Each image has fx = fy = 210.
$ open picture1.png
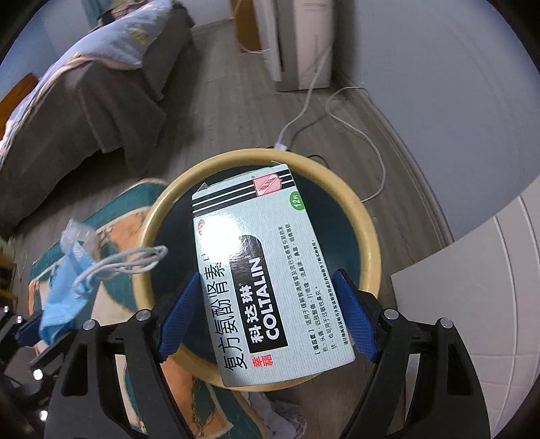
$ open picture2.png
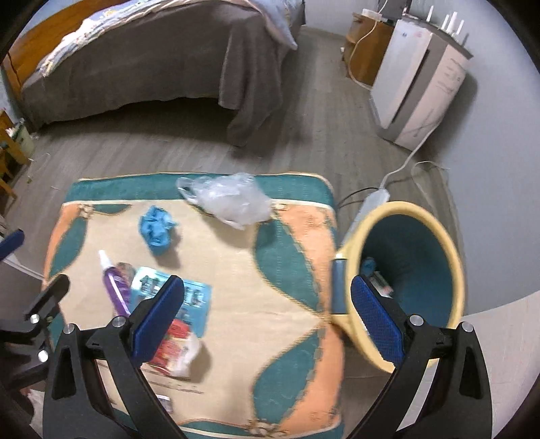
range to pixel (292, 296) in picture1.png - 3.8 in
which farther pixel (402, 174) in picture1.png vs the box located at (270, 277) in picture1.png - pixel (402, 174) in picture1.png
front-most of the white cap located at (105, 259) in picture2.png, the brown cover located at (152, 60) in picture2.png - the white cap
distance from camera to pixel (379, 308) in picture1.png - 3.0 in
